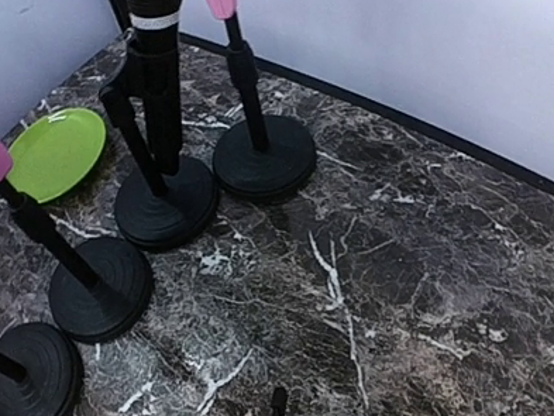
Query: How far does the surface at [348, 76] lie from the point of view of this shot?
Result: 56 cm
Query: Find the depth of the surface at [362, 236].
Result: 44 cm
Query: Estimate the camera's range to the surface at [21, 364].
Result: 39 cm
Query: I'd like the distance from the camera to the surface at [83, 171].
Result: 52 cm
